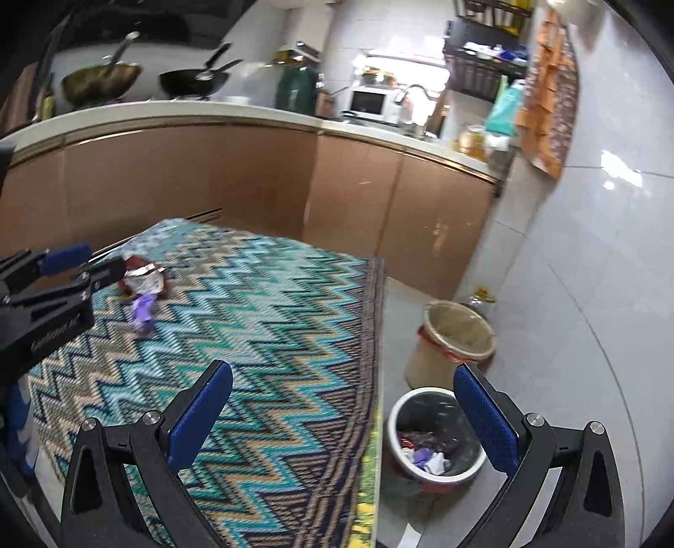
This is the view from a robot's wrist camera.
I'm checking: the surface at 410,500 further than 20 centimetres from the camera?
Yes.
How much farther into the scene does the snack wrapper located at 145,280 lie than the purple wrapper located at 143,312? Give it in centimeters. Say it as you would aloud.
Seven centimetres.
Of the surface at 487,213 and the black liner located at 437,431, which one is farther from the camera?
The surface at 487,213.
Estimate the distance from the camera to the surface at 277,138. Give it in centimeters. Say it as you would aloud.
Ninety-two centimetres.
